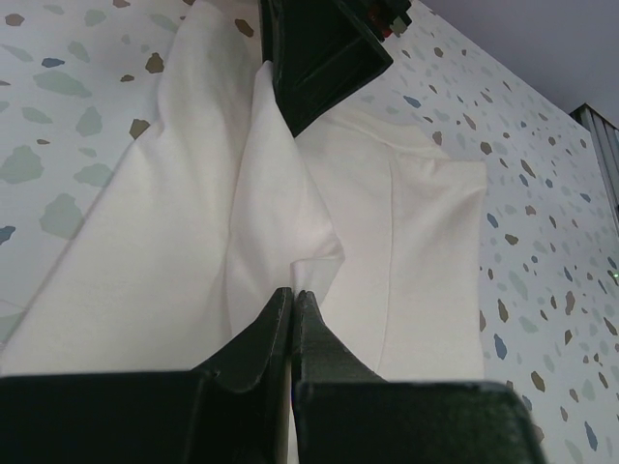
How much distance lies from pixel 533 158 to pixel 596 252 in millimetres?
128

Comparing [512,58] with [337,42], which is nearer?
[337,42]

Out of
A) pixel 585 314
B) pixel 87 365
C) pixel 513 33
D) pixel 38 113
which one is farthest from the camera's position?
pixel 513 33

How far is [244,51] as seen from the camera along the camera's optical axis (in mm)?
273

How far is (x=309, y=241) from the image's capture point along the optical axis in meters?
0.200

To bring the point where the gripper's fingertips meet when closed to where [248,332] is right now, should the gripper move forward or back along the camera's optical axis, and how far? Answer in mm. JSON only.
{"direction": "back", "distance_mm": 50}

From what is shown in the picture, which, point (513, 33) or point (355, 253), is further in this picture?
point (513, 33)

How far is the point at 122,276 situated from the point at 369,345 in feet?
0.466

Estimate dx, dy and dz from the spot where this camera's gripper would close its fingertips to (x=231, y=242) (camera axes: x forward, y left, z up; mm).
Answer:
(59, 38, 21)

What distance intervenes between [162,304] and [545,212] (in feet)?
1.305

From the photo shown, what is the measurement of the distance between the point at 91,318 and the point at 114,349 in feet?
0.057

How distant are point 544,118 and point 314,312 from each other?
541 millimetres

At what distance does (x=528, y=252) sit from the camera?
1.172 ft

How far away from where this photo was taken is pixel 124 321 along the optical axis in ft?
0.568

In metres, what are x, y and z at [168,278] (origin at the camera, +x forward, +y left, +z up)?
(0.191, 0.075, -0.022)

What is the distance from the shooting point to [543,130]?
496 mm

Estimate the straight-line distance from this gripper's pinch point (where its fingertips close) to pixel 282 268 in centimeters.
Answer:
4.3

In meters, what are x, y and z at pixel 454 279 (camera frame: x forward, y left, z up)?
(0.271, -0.100, -0.032)

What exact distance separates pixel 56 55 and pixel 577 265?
0.478 metres

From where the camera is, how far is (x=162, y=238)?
19.8 centimetres

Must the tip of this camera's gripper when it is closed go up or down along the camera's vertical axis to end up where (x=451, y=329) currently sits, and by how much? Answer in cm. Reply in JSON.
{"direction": "down", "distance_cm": 3.9}

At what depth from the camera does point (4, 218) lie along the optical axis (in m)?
0.168

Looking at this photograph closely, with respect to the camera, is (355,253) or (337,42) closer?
(337,42)

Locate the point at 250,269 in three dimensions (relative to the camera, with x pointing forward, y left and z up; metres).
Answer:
(0.194, 0.034, -0.018)

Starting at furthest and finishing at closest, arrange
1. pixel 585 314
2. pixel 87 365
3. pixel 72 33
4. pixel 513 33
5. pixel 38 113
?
pixel 513 33, pixel 585 314, pixel 72 33, pixel 38 113, pixel 87 365

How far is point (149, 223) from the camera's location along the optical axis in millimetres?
197

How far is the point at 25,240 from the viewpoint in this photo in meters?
0.168
